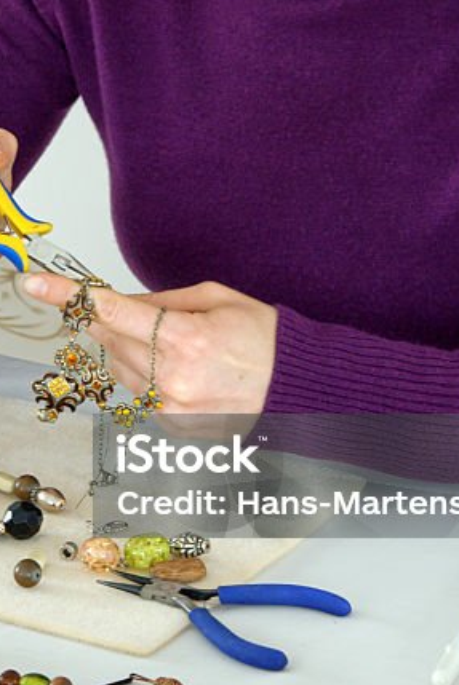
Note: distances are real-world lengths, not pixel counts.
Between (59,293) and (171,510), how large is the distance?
0.15 meters

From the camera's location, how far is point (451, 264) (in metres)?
1.35

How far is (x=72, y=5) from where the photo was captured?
1.42m

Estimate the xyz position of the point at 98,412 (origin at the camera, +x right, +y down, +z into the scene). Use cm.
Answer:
(-9, 5, 113)

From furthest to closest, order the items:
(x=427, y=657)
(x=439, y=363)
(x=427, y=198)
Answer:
1. (x=427, y=198)
2. (x=439, y=363)
3. (x=427, y=657)

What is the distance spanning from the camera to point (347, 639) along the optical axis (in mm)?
937

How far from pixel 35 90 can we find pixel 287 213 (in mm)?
252

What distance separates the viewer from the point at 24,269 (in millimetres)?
1088

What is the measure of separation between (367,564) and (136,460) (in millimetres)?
156

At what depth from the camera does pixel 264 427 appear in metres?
1.10

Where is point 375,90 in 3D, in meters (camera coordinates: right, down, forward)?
(0.11, -0.19, 1.33)

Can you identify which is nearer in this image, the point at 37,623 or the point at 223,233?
the point at 37,623

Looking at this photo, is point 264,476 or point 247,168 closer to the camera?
point 264,476

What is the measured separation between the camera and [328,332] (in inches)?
44.1

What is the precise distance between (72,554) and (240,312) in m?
0.20

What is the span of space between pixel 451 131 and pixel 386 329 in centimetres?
17

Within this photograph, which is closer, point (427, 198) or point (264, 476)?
point (264, 476)

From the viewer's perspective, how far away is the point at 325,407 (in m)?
1.11

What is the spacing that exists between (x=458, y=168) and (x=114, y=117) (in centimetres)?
29

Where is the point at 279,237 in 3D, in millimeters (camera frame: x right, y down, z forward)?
(39, -84, 1374)

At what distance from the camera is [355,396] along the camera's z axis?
1110 mm

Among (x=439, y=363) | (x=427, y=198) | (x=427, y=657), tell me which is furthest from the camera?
(x=427, y=198)

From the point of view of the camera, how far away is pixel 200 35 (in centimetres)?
138
